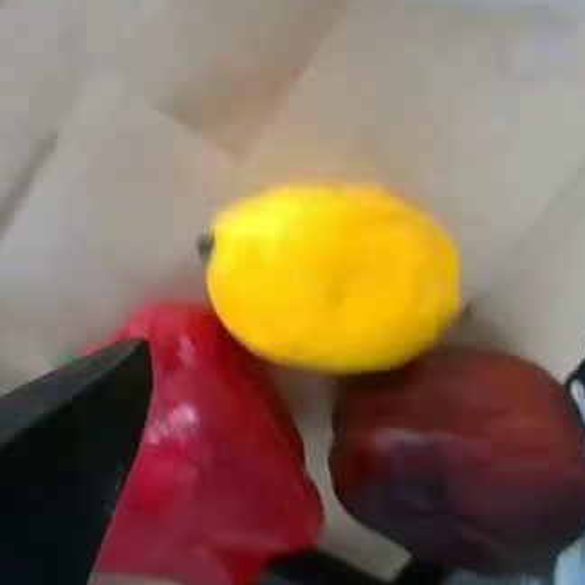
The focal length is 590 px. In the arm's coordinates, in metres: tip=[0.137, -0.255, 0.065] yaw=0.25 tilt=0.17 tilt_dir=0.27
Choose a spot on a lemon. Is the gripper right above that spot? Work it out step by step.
Lemon: pixel (333, 277)
Where the gripper would land: (337, 293)
Error right in the picture ~ 0.000 m
Error up in the picture ~ 0.004 m
Picture right, in the arm's axes = (cos(yaw), sin(yaw)) = (cos(0.25), sin(0.25)) = (0.969, 0.247)
Picture up, in the arm's axes = (-sin(yaw), cos(yaw)) = (-0.247, 0.969)
Move = error right * picture right + error up * picture up = 0.000 * (0.969, 0.247) + 0.004 * (-0.247, 0.969) = (-0.001, 0.004) m
Target = tip + move = (0.137, -0.255) + (-0.001, 0.004) = (0.136, -0.251) m
Distance to move = sqrt((-0.001)**2 + 0.004**2) = 0.004 m
Lined up (within 0.02 m)? 0.004 < 0.02, so yes
